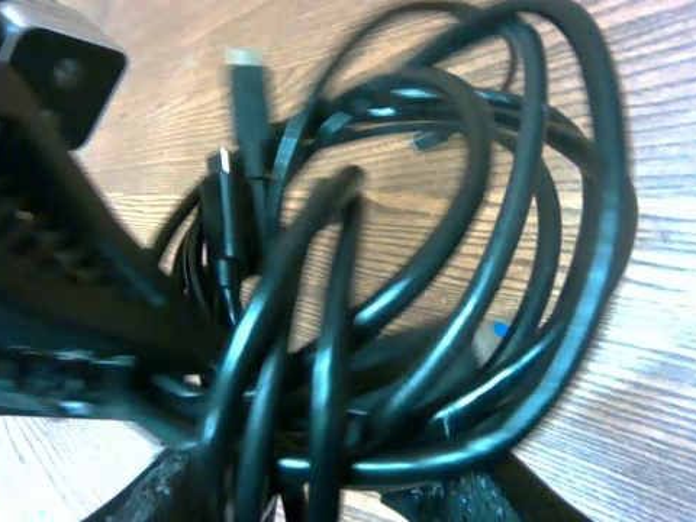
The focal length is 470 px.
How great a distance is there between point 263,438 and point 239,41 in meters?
0.510

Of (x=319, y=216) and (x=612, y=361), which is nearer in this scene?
(x=319, y=216)

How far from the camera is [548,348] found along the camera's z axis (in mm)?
77

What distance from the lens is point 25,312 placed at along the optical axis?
0.073 metres

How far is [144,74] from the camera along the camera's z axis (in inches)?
25.79

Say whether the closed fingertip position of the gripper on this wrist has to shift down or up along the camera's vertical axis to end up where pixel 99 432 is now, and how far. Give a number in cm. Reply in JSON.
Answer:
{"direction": "down", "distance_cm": 15.3}

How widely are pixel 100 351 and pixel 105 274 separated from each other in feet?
0.059

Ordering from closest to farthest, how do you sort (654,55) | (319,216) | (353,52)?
(319,216) < (654,55) < (353,52)

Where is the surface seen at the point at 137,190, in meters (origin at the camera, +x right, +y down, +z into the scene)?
(-0.262, -0.088, 0.584)

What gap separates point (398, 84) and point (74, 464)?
23.39 inches

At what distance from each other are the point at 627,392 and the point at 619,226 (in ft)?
0.571

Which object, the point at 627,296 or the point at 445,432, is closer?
the point at 445,432

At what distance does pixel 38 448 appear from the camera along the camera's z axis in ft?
1.989

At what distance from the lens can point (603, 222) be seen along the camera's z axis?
75 millimetres

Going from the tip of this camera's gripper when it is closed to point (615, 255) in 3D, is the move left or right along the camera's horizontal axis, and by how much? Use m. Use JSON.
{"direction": "right", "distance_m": 0.041}

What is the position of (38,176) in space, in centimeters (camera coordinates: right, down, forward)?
(-6.4, -1.8, 9.7)

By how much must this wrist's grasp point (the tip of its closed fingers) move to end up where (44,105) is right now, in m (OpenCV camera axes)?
(-0.092, -0.081, 0.045)

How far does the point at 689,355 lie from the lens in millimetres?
200

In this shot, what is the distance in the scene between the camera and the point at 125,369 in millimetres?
94

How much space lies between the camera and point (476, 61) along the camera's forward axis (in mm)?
303

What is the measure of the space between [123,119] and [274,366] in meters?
0.691

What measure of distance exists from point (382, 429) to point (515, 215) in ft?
0.154

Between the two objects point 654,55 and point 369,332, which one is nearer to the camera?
point 369,332

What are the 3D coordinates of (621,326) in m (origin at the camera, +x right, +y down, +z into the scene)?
(0.128, 0.031, 0.218)

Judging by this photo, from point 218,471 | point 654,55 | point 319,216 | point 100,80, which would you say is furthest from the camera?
point 654,55

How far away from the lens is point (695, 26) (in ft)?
0.740

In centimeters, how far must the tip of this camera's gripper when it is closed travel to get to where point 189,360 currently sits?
3.6
